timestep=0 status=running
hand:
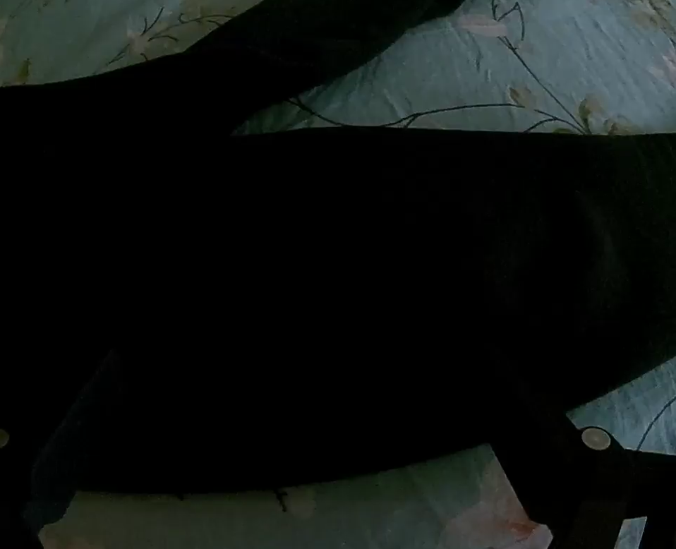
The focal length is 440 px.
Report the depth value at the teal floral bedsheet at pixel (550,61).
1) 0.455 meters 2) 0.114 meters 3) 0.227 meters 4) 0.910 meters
3)
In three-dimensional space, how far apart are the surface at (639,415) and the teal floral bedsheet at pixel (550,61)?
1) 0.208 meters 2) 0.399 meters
1)
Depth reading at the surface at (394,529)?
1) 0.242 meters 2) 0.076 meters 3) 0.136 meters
3)
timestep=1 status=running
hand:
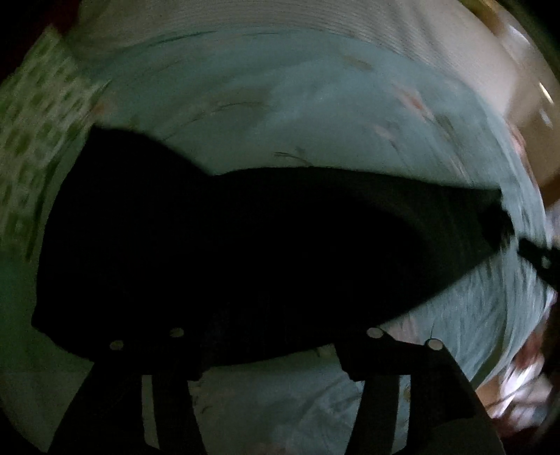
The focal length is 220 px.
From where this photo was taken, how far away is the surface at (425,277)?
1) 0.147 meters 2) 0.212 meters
2)
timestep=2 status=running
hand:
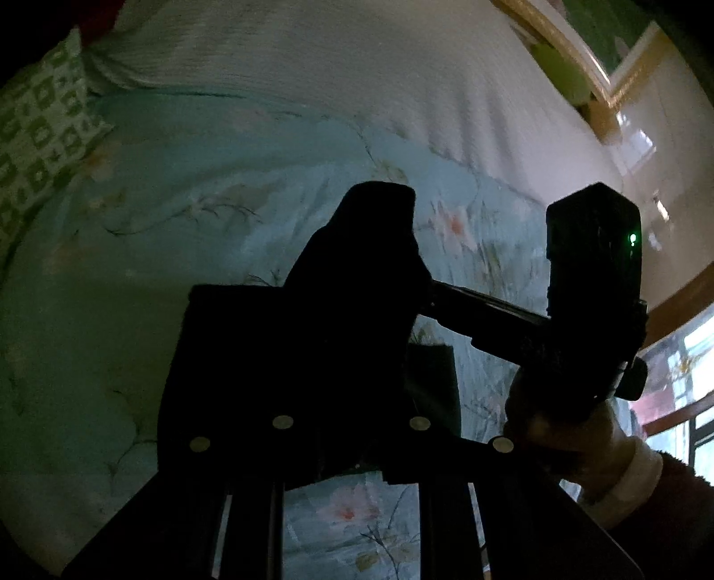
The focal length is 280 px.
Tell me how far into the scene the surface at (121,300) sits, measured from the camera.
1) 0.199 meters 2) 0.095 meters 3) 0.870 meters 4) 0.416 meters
1)
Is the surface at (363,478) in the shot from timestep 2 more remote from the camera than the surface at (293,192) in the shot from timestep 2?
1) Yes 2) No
2)
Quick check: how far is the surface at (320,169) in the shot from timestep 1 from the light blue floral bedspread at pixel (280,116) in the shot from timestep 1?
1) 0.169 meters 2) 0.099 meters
2)
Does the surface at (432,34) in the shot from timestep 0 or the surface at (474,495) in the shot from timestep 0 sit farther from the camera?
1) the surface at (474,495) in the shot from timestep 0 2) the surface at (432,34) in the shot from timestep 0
2)
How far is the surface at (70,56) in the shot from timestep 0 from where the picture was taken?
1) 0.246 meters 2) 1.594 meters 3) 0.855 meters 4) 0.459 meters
1)
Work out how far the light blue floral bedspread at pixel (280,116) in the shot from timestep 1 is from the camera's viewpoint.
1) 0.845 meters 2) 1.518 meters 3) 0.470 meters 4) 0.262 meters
4)
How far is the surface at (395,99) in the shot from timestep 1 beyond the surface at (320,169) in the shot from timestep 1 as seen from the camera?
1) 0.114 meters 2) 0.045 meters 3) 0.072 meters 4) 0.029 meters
3)
